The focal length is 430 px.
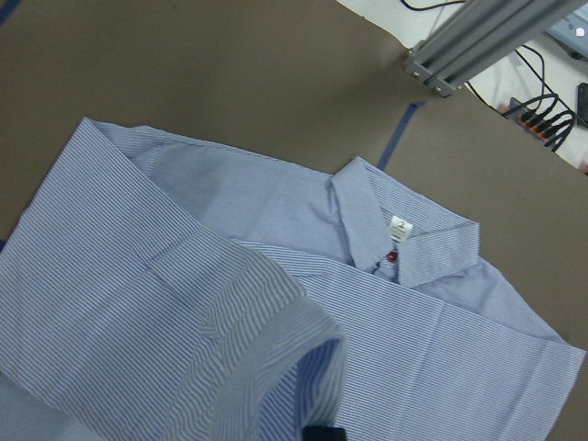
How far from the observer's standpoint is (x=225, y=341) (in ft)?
0.728

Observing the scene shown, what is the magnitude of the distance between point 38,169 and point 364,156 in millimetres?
329

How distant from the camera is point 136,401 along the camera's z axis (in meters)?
0.384

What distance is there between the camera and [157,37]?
17.00 inches

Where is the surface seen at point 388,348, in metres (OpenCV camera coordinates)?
(0.101, 0.136, 0.463)

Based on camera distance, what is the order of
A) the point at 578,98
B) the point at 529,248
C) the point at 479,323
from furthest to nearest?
the point at 578,98
the point at 529,248
the point at 479,323

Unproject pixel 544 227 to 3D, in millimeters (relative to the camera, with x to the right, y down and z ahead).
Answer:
(322, 6, 549)

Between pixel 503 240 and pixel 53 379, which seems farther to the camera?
pixel 503 240

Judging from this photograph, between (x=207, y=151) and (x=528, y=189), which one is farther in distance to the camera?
(x=528, y=189)

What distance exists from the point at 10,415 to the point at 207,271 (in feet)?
0.665

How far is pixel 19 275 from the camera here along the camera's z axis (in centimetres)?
37.3

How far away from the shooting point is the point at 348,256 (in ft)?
1.521

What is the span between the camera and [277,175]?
0.451 metres

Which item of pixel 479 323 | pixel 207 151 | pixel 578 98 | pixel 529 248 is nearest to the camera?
pixel 207 151

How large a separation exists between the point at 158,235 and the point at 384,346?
264 millimetres

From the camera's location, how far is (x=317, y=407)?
17.2 centimetres

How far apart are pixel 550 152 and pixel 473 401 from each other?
0.336 meters

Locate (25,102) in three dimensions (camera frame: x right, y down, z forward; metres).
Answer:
(-0.247, -0.111, 0.391)

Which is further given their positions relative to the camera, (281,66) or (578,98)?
(578,98)

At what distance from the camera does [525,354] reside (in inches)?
20.39

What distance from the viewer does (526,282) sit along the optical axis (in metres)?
0.532

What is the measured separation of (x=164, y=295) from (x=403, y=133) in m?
0.321

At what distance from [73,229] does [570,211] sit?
59.4cm
